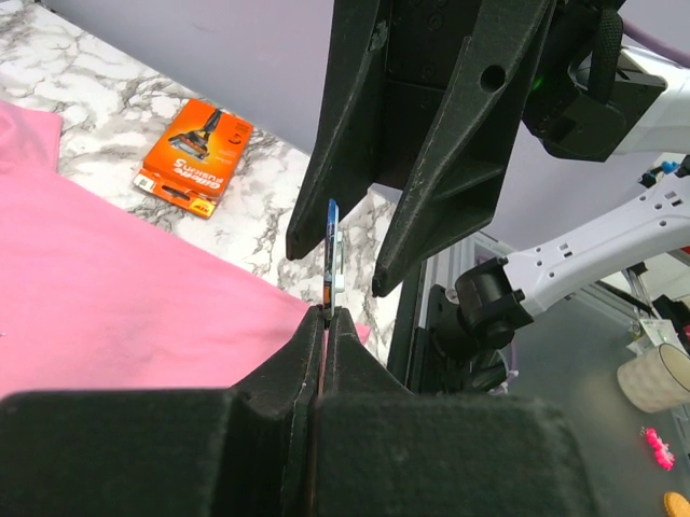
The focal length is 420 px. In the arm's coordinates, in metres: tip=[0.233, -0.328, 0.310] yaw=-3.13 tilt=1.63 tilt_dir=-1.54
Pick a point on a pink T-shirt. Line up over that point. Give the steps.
Pink T-shirt: pixel (113, 304)
Spot straight below the gripper: (329, 316)
Gap right in the picture ≈ -0.120 m
Gap up in the picture ≈ 0.166 m
Picture right, in the arm's axes = (cos(yaw), sin(yaw)) = (cos(-3.13), sin(-3.13)) = (-1.000, -0.012)
Picture up, in the arm's axes = (-sin(yaw), cos(yaw)) = (0.012, -1.000)
Move = gap right · picture right + gap up · picture up = -0.120 · (-1.000, -0.012) + 0.166 · (0.012, -1.000) = (0.122, -0.165) m
Target = tip + move = (0.233, -0.328) + (0.122, -0.165) = (0.355, -0.493) m
Distance to move = √(0.122² + (-0.165)²) = 0.205 m
Lined up already (within 0.02 m)? 0.205 ≥ 0.02, so no
